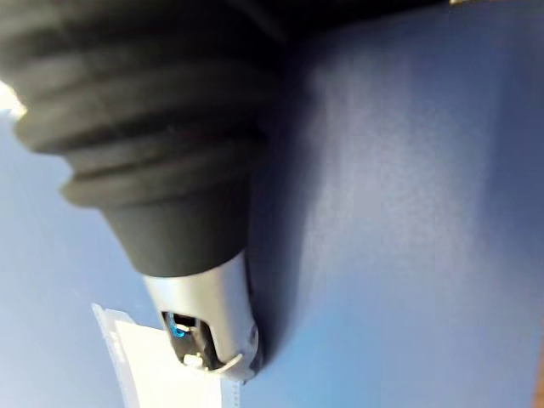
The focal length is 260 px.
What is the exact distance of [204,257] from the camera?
71 mm

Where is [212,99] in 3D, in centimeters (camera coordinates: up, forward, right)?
(2.5, 5.5, -1.1)

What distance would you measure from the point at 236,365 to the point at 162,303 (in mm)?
44

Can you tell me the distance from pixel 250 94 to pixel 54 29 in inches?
1.48

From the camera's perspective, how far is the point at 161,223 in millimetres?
64

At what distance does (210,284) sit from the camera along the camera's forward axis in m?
0.075

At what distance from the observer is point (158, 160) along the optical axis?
0.057m

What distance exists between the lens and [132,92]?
0.050m

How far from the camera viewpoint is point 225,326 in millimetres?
86

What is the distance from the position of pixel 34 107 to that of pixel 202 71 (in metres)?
0.036

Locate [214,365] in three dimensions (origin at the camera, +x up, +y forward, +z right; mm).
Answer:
(-56, 95, -18)

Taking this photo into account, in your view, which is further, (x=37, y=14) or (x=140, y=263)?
(x=140, y=263)

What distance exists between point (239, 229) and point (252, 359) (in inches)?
2.64

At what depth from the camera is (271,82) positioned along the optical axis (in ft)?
0.214

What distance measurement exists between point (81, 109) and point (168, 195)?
24 mm

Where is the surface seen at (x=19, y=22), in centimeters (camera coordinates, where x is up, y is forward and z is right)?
(3.4, 4.3, -4.3)

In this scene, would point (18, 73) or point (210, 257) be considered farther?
point (210, 257)

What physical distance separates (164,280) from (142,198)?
0.026 metres

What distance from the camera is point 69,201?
0.065 metres

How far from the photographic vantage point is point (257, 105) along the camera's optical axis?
6.4cm
